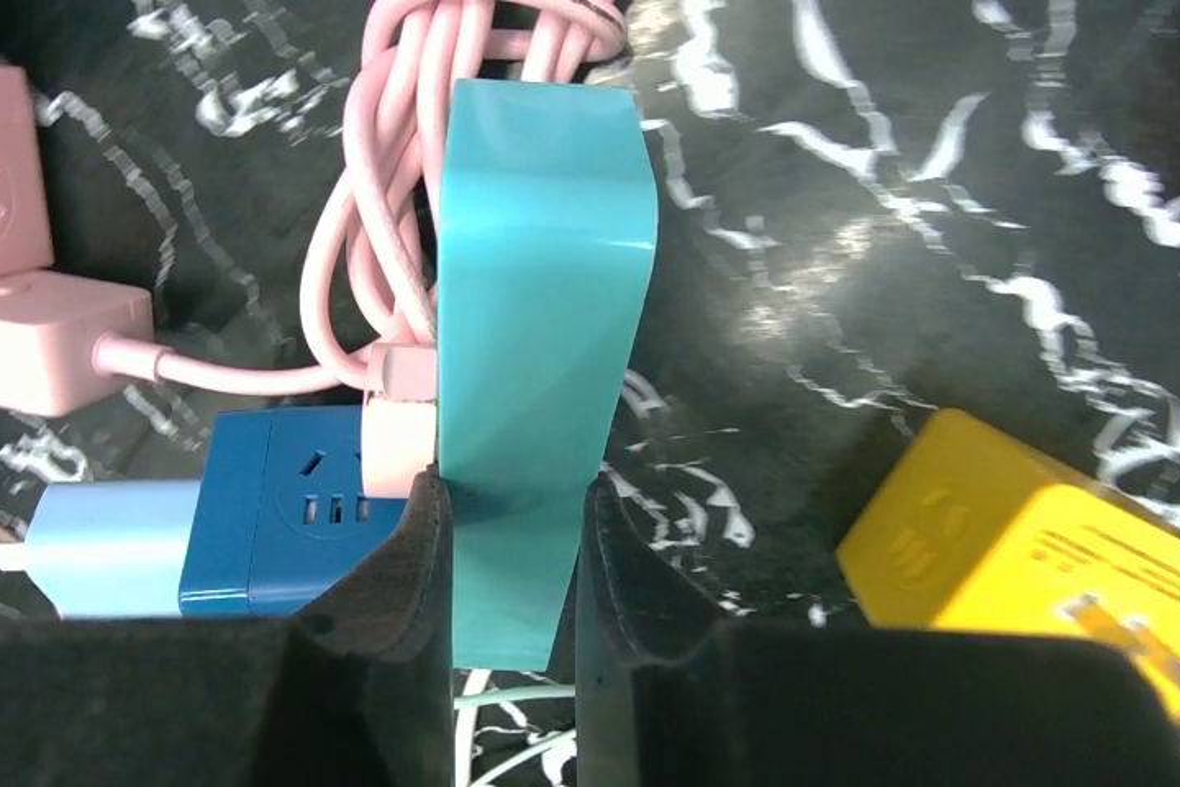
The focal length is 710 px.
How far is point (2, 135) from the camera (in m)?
0.206
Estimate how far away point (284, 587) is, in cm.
16.5
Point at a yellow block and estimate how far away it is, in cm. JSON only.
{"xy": [1043, 566], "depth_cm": 15.5}
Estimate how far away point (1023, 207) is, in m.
0.185
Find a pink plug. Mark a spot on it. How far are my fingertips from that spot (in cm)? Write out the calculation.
Where the fingertips would meet: at (524, 492), depth ≈ 14.9 cm
Pink plug: at (399, 435), depth ≈ 17.6 cm
Forward = object depth - fingertip depth = 17.6 - 14.9 = 2.7 cm
Right of the fingertips ≈ -3.1 cm
Down from the fingertips ≈ -1.0 cm
Distance = √(forward² + right² + down²) = √(2.7² + (-3.1)² + (-1.0)²) = 4.2 cm
